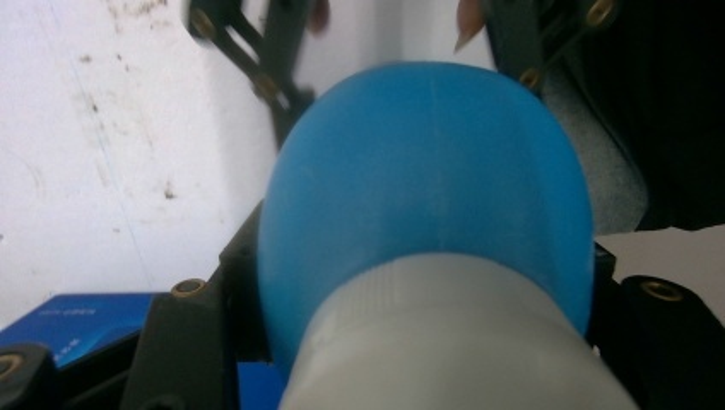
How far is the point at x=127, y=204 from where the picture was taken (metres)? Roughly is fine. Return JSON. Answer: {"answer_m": 0.28}
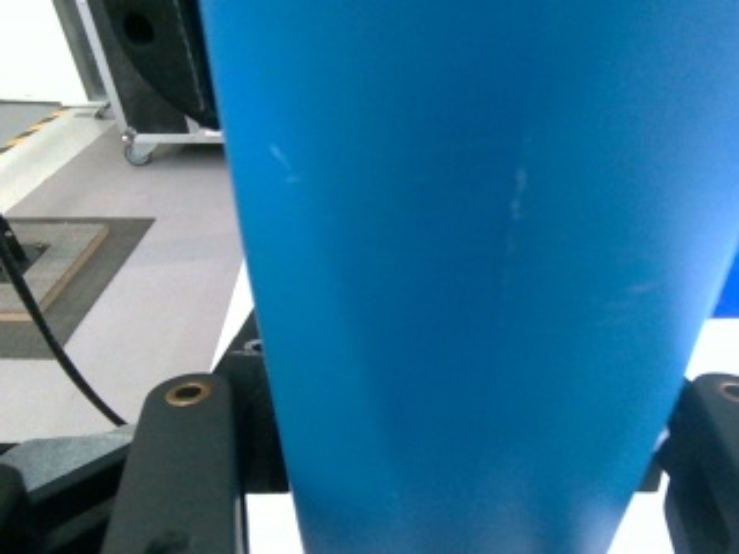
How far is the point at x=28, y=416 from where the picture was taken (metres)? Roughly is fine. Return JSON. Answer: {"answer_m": 1.05}
